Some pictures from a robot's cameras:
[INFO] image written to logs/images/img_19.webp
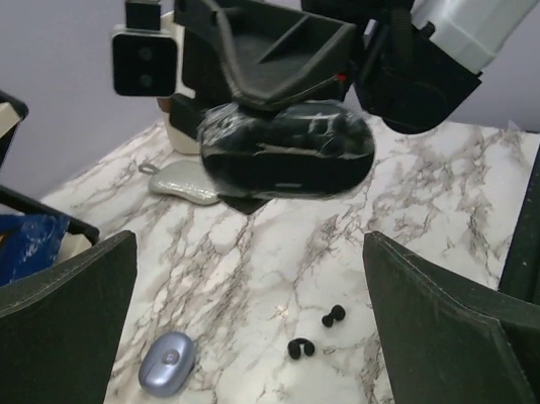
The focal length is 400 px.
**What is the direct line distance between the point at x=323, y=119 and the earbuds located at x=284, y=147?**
1.7 cm.

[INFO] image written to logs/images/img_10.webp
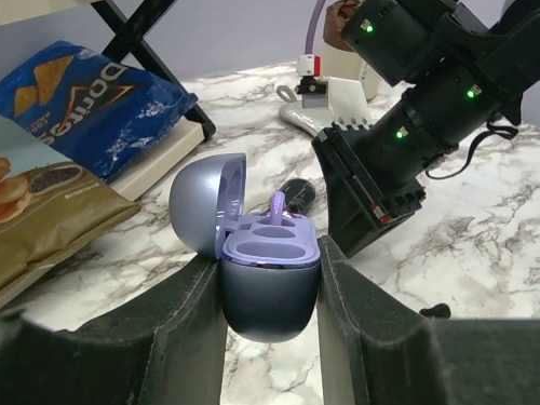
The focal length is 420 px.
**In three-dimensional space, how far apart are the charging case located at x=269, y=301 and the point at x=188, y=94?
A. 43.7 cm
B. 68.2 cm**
A

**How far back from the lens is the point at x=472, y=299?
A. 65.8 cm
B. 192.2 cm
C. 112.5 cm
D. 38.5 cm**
D

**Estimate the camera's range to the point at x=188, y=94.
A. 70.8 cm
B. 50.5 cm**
B

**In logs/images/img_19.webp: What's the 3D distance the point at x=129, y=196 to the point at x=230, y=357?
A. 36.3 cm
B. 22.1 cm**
A

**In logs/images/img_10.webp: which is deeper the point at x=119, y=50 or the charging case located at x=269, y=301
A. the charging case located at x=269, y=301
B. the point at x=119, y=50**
B

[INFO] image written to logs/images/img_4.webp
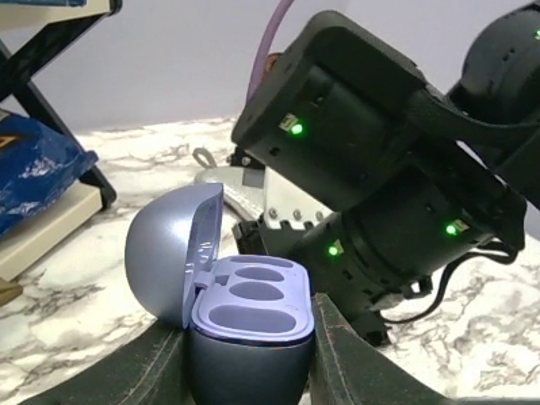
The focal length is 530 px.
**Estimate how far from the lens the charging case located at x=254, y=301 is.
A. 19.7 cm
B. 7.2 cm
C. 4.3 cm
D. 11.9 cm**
D

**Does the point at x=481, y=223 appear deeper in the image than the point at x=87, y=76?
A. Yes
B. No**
B

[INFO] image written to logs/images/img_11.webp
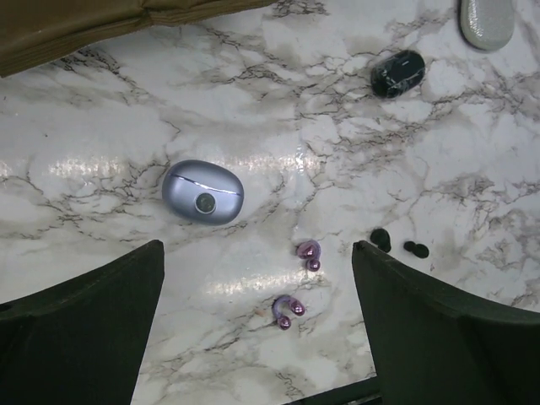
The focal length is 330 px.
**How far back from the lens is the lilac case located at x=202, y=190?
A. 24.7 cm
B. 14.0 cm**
A

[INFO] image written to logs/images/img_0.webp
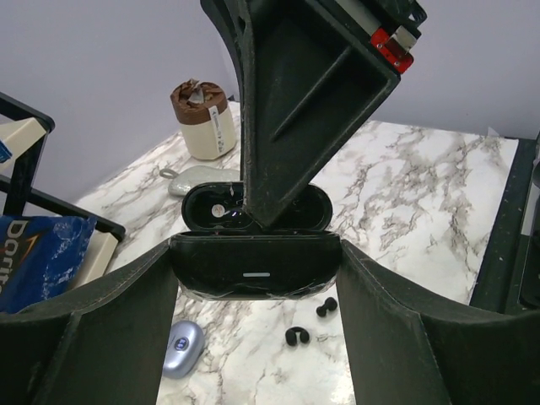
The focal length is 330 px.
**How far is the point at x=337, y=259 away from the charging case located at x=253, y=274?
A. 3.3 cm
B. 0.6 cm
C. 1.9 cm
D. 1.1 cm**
A

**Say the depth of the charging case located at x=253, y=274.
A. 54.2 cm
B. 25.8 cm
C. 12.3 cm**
C

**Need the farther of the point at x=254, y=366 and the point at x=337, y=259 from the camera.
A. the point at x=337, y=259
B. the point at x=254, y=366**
B

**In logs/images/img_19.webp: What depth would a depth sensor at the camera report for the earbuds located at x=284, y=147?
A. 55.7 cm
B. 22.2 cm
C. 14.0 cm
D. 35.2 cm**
C

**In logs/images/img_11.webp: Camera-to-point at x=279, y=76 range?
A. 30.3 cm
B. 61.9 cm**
A

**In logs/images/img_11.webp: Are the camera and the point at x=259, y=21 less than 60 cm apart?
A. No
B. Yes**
B

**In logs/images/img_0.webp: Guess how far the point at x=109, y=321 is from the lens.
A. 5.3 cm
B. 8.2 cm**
B

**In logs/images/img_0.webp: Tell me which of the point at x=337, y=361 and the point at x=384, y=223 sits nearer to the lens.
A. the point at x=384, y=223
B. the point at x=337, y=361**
B

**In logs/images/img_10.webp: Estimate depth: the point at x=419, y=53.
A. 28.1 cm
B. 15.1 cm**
A

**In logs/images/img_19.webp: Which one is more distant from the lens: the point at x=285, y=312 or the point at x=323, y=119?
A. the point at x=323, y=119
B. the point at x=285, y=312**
B

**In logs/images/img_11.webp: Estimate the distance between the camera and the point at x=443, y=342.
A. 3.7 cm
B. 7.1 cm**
B

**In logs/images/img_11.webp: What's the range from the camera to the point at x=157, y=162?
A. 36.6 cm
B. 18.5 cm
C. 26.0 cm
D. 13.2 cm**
C

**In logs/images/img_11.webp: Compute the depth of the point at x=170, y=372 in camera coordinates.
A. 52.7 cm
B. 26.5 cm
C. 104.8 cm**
B

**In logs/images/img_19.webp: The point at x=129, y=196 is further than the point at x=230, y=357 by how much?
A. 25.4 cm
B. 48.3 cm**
A

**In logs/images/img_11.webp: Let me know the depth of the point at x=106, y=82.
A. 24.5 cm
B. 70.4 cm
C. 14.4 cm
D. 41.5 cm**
A

